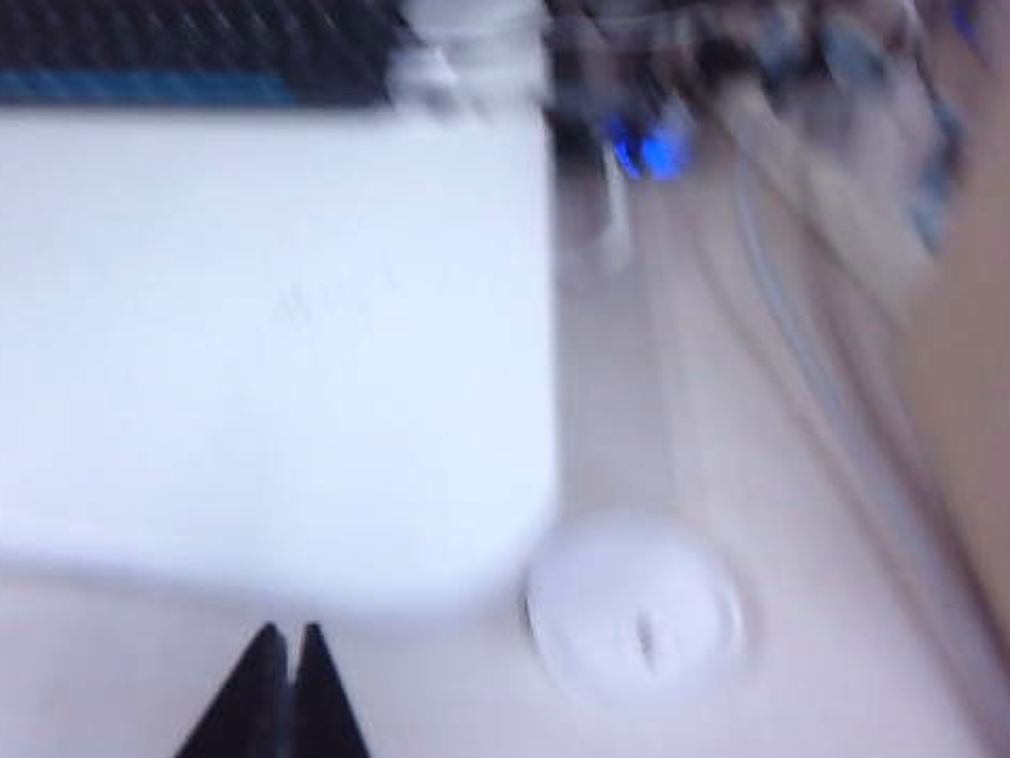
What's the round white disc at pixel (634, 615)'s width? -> Approx. 0.072 meters.
